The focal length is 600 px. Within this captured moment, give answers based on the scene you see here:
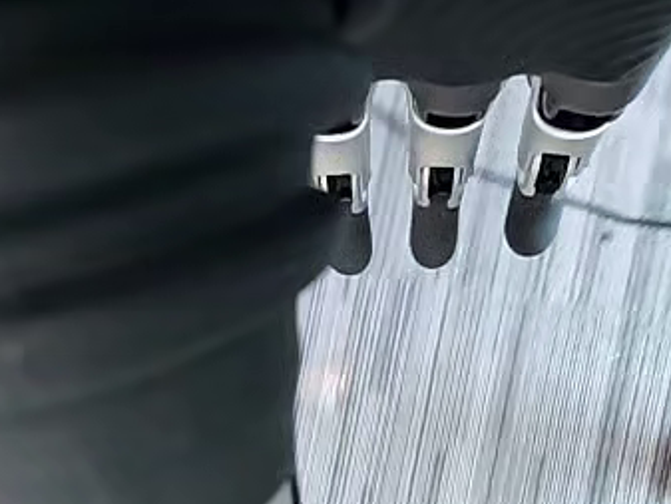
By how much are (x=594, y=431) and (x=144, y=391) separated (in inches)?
22.00

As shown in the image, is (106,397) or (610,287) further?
(610,287)

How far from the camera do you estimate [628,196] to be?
1.769ft

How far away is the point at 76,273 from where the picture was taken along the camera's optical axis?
0.054m

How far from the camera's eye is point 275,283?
64 millimetres

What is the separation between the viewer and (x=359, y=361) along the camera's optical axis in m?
0.665

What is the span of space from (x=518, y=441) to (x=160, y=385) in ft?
1.861

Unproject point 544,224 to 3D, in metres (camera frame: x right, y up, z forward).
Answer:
(0.060, 0.008, 0.169)

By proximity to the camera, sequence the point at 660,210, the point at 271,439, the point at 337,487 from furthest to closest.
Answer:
the point at 337,487, the point at 660,210, the point at 271,439

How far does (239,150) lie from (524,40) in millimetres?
45

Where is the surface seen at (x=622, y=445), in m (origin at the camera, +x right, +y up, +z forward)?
(0.263, -0.177, 0.517)

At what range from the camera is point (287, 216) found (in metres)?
0.063

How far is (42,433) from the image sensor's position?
5.9cm

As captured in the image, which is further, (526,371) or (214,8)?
(526,371)

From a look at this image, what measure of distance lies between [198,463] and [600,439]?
552 millimetres

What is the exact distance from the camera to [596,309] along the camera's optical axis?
0.543 m

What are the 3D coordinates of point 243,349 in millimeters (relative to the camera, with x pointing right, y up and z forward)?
(-10, -11, 65)

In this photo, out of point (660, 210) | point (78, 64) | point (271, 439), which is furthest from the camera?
point (660, 210)

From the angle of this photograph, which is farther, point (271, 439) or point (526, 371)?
point (526, 371)

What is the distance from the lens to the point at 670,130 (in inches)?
20.71

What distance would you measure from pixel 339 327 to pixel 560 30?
2.017 ft

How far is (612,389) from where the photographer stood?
20.76 inches
